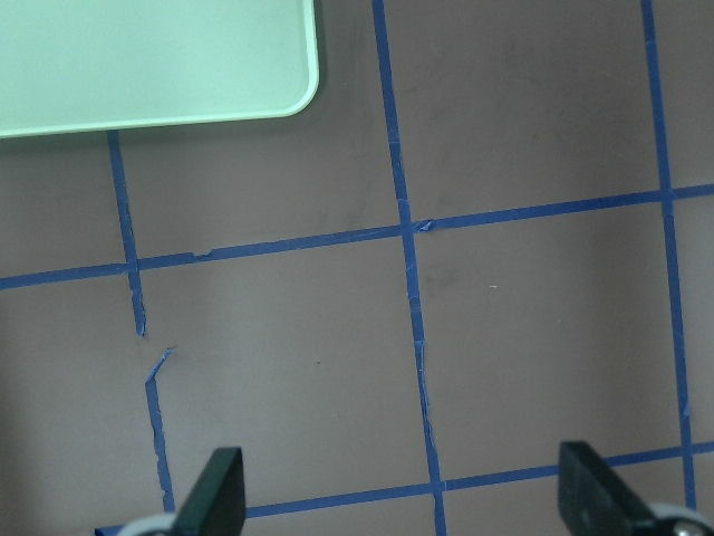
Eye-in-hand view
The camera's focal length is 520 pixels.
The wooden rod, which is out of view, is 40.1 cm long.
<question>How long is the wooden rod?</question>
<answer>The wooden rod is 40.1 cm long.</answer>
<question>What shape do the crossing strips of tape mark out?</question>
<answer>They mark out a grid of rough rectangles.</answer>
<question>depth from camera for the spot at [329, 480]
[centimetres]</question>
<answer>About 47.6cm</answer>
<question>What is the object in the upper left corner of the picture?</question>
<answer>It is a pale green tray.</answer>
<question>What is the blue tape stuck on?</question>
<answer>On the grey-brown surface.</answer>
